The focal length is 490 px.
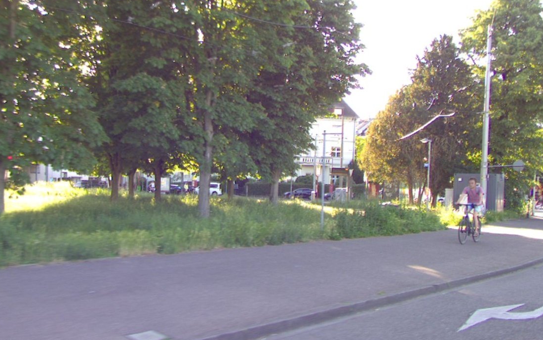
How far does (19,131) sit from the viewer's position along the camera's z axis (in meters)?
13.1

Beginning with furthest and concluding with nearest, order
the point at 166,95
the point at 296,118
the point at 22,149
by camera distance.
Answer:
the point at 296,118, the point at 166,95, the point at 22,149

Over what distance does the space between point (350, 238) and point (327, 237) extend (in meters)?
0.71

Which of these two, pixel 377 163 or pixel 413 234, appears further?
pixel 377 163

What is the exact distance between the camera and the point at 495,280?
9.64 metres

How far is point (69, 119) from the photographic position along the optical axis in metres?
15.1

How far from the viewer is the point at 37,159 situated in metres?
13.5

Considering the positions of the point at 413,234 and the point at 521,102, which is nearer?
the point at 413,234

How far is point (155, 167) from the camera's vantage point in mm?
32446

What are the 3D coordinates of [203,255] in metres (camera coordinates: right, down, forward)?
(-1.35, 1.63, 9.56)

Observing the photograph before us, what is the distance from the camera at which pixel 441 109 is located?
3538cm

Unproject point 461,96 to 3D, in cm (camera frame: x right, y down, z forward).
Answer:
(1213, -456, 3480)

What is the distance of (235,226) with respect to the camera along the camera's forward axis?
11.7 metres

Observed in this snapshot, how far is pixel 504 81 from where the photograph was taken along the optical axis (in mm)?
34293

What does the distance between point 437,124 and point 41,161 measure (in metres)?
28.3

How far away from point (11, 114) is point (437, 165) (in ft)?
94.0

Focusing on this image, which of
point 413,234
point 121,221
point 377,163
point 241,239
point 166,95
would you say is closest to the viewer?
point 241,239

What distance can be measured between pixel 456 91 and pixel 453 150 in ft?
12.2

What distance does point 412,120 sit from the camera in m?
36.3

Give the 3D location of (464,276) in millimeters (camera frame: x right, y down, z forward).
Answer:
(3390, 1859, 9365)

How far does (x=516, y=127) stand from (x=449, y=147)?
4.66 m

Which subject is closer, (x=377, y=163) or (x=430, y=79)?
(x=430, y=79)

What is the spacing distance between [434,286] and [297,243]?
14.0 ft
